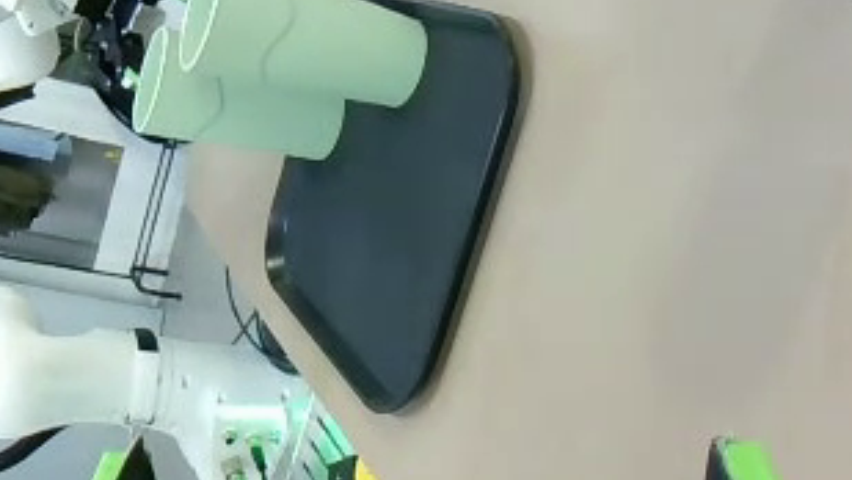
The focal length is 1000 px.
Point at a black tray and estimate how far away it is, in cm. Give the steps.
Pixel: (373, 227)
Edge pixels: (333, 359), (445, 4)
Apparent span = sqrt((445 - 333)^2 + (359 - 4)^2) = 372 px
Physical span: about 26.4 cm
Distance from the camera = focal length * physical span / apparent span = 1000 * 26.4 / 372 = 71.0 cm
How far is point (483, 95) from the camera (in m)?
0.607
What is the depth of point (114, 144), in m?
4.361
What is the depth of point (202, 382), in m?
1.106
